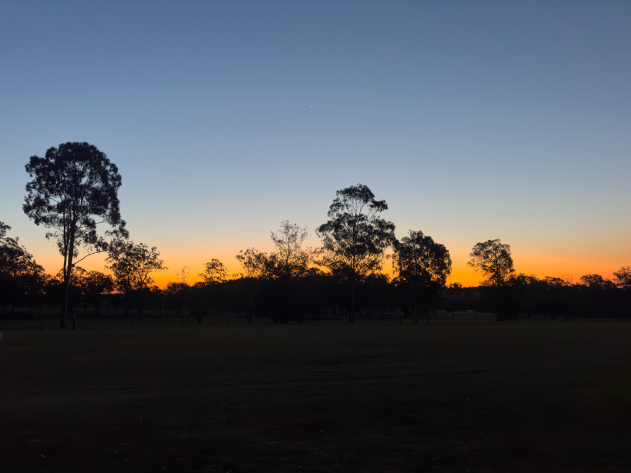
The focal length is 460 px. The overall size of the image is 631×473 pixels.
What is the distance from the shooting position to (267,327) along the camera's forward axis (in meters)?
48.0

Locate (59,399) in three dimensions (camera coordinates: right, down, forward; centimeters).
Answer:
(-491, 313, 874)

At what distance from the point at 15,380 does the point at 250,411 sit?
23.3 feet

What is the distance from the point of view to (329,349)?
19.7 m

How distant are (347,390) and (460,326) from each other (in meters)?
47.3

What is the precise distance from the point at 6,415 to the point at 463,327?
146ft

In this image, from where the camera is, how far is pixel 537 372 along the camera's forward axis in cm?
1231

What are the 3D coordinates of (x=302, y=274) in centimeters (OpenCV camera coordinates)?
(-208, 624, 7500)

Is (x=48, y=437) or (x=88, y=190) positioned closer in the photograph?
(x=48, y=437)

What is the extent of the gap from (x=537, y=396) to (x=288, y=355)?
391 inches

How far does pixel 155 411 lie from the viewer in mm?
7637

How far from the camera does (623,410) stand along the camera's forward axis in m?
7.78

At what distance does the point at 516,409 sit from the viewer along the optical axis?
25.5 ft

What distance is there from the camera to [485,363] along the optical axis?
47.1ft

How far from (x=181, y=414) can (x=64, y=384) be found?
4803 millimetres

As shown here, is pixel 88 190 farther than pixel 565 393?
Yes

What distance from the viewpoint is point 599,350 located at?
19.3m

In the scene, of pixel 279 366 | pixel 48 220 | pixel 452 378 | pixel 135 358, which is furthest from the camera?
pixel 48 220

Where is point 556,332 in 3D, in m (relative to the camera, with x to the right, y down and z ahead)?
(18.21, 7.30, 34.50)

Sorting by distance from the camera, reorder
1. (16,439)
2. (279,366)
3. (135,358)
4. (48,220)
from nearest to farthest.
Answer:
(16,439) → (279,366) → (135,358) → (48,220)

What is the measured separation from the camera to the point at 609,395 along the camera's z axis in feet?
30.1

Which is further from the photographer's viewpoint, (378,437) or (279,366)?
(279,366)

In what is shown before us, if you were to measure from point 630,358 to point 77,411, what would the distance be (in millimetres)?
17058
